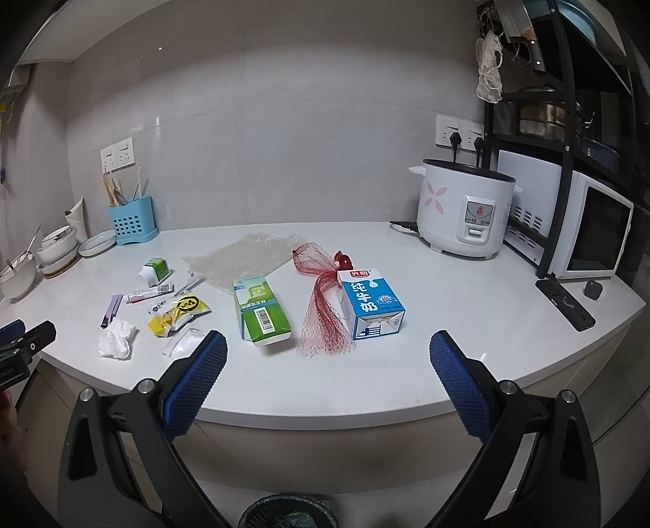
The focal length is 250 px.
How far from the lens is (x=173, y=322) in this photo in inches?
11.96

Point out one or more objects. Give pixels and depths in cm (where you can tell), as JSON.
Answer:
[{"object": "rice cooker", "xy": [465, 211], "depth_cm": 44.0}, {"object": "microwave", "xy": [597, 236]}, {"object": "blue milk carton", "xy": [372, 303], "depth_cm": 31.3}, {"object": "black remote", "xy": [565, 303]}, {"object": "green box", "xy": [260, 311], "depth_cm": 28.8}]

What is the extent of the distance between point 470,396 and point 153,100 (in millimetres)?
868

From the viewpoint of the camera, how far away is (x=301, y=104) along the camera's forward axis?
53.6cm

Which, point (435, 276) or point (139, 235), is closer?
point (435, 276)

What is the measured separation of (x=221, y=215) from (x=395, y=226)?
0.49 metres

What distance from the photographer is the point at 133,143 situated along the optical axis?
0.52 m

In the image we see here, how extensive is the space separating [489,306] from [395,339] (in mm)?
193

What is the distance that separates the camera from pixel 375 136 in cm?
58.4

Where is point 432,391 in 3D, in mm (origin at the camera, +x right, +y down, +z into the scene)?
(112, 139, 236)

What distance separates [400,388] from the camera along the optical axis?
0.799ft

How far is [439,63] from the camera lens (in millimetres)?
473

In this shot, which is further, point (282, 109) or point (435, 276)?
point (282, 109)

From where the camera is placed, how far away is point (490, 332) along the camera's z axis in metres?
0.31

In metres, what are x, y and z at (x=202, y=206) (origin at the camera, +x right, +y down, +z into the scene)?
(-0.374, -0.170, 0.648)

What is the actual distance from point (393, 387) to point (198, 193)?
68.0 cm

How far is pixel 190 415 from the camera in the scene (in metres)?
0.07

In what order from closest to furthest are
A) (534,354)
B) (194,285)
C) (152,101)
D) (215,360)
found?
(215,360) → (534,354) → (194,285) → (152,101)
